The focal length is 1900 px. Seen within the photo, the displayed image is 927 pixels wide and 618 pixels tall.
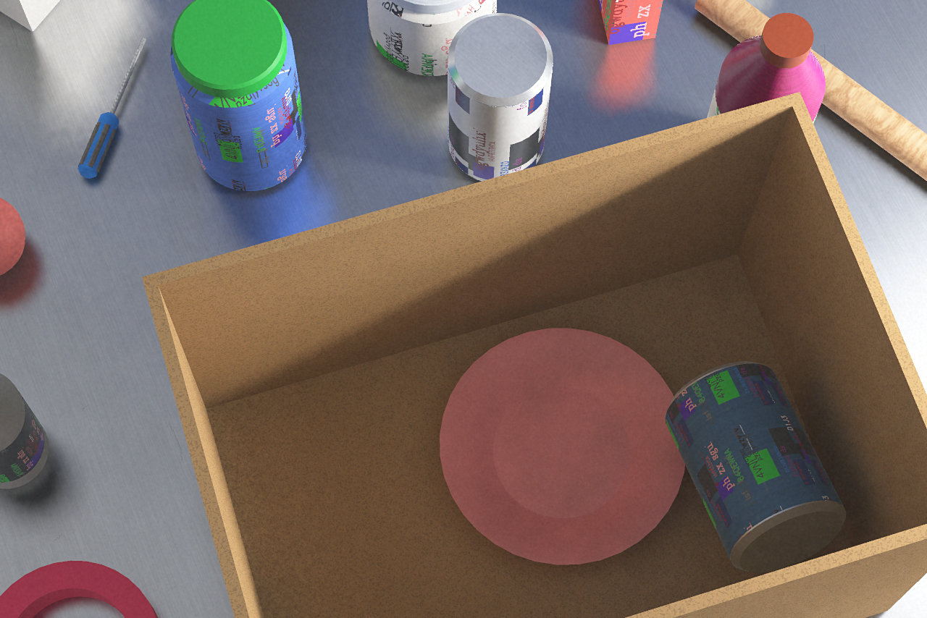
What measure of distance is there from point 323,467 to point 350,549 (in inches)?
2.22

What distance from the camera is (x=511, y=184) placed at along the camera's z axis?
41.20 inches

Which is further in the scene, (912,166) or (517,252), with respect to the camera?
(912,166)

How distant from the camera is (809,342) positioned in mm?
1163

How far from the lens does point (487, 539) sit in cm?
119.7

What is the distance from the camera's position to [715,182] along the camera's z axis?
3.727ft

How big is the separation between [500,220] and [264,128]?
0.196 m

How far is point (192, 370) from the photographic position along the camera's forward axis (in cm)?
115.7

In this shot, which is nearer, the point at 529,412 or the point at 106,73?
the point at 529,412

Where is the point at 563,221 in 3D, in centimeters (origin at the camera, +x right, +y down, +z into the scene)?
(5.9, -5.1, 111.9)

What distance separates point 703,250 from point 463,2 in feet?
0.737

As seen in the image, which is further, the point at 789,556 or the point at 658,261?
the point at 658,261

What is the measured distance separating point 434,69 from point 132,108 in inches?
8.25

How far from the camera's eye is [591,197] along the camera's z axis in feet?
3.600

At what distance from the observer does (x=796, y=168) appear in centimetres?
109.0

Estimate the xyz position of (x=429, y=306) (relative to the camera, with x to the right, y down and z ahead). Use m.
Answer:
(-0.021, -0.002, 1.180)

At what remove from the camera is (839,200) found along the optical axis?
1.044 metres

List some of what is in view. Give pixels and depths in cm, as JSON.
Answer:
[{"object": "screwdriver", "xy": [104, 130], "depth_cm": 128.4}]
